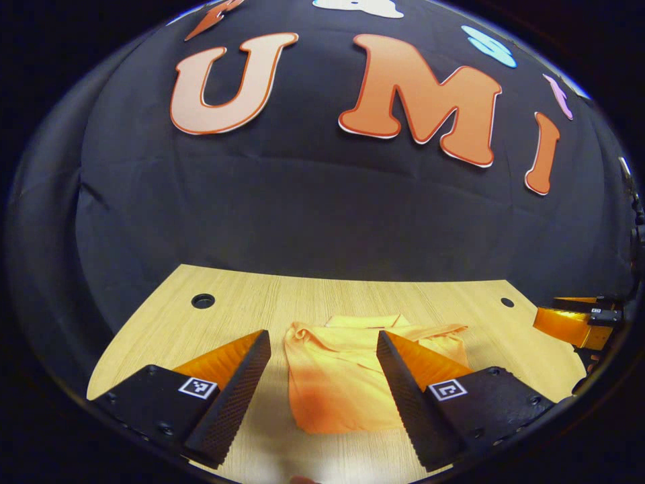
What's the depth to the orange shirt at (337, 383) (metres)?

Approx. 0.251 m

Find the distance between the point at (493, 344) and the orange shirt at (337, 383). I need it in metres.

Approx. 0.362 m

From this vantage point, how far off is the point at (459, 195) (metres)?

Approx. 0.408 m

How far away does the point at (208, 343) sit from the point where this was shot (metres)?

Approx. 0.301 m

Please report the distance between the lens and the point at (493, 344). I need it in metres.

Approx. 0.307 m

